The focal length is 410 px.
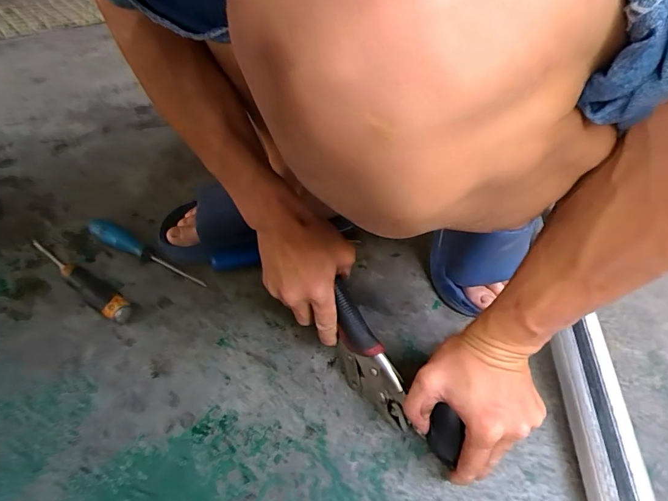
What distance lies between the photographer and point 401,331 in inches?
19.40

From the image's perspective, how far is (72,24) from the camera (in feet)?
3.695

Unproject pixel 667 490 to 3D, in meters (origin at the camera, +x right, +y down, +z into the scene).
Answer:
(0.325, 0.235, 0.407)

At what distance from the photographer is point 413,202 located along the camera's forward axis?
0.471ft

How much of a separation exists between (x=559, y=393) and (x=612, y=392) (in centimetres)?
4.7

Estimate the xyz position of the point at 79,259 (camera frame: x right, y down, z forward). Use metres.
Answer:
(-0.328, 0.011, 0.513)

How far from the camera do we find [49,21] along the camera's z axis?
1.118m

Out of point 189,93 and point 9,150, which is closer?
point 189,93

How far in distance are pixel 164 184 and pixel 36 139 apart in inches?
10.52

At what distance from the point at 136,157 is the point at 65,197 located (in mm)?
139

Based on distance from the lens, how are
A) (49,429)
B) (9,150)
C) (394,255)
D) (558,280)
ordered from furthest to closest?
(9,150) > (394,255) > (49,429) > (558,280)

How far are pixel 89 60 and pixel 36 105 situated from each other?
26.1cm

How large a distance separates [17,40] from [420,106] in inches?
52.31

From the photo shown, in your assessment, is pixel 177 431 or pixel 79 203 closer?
pixel 177 431

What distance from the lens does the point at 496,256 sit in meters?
0.497

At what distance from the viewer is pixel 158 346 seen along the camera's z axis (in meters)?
0.443

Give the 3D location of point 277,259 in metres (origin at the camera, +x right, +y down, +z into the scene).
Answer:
(-0.055, 0.009, 0.390)

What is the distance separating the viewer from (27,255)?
0.500m

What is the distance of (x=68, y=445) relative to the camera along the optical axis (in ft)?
1.203

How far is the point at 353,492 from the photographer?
369mm

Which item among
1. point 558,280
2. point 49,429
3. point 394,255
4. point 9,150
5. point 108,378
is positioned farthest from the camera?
point 9,150

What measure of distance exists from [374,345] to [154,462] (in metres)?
0.226

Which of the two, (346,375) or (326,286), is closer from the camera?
(326,286)
